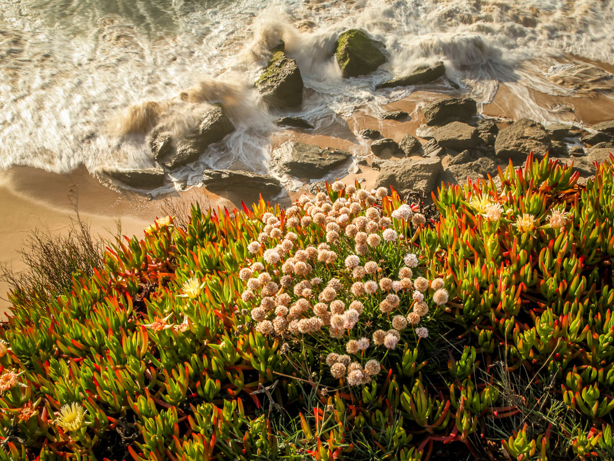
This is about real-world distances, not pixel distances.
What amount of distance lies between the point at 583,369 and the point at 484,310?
53cm

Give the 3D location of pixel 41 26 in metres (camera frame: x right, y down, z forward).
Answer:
(-7.67, -5.90, 12.57)

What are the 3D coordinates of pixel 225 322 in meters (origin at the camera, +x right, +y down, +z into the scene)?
(-0.47, 0.53, 2.49)

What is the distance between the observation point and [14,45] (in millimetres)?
11529

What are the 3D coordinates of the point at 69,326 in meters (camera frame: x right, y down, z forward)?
(-1.49, 0.60, 2.72)

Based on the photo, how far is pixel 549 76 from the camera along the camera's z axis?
10760mm

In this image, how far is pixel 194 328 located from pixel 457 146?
6.78 m

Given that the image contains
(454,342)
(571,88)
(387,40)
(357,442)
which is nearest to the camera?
(357,442)

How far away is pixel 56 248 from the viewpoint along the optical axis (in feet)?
14.9

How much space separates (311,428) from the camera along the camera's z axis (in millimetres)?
2094

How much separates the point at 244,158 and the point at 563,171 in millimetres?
6652

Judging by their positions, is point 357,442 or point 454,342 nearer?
point 357,442

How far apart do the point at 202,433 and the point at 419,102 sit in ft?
30.7

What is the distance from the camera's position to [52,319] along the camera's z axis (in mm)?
2831

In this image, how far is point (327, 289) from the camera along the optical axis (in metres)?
2.11

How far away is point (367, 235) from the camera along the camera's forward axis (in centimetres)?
253

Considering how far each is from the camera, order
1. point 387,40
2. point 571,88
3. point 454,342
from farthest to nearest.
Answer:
1. point 387,40
2. point 571,88
3. point 454,342

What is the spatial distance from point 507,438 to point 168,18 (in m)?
14.9

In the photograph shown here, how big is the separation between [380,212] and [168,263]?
5.60ft

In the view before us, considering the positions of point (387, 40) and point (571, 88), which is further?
point (387, 40)

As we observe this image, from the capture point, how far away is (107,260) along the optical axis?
3310mm

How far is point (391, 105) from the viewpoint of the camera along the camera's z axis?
32.5 feet

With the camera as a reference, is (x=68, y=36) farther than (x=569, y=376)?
Yes
